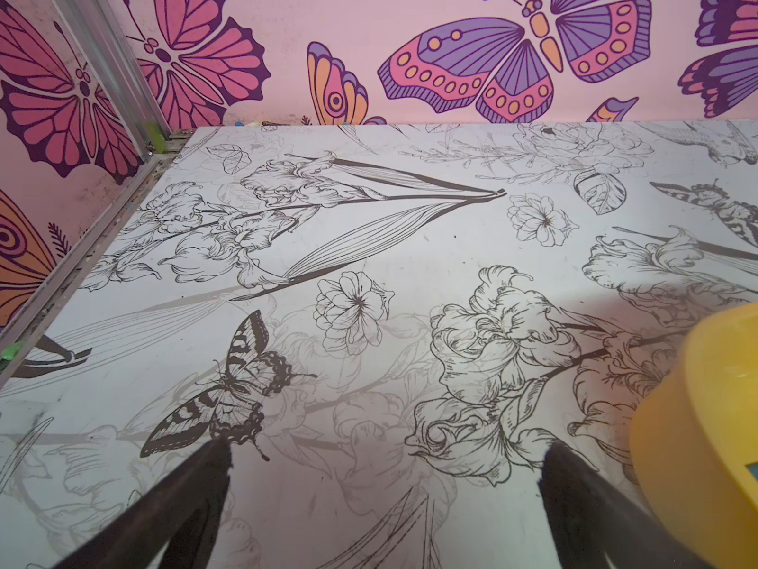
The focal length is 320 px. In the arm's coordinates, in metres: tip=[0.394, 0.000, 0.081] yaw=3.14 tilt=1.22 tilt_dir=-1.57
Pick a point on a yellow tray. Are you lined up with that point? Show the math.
Yellow tray: pixel (756, 396)
Where the gripper would land if lowered straight down: (395, 511)
Error right in the image ≈ 0.200 m
Error up in the image ≈ 0.046 m
Image right, in the arm's axes = (cos(yaw), sin(yaw)) = (cos(3.14), sin(3.14)) = (-1.000, 0.002)
Image up, in the arm's axes = (-sin(yaw), cos(yaw)) = (-0.002, -1.000)
Move = error right * image right + error up * image up = 0.200 * (-1.000, 0.002) + 0.046 * (-0.002, -1.000) = (-0.200, -0.046) m
Target = tip + move = (0.394, 0.000) + (-0.200, -0.046) = (0.194, -0.046) m
Length of the move = sqrt((-0.200)^2 + (-0.046)^2) = 0.205 m
Lined up (within 0.02 m)? 0.205 >= 0.02, so no
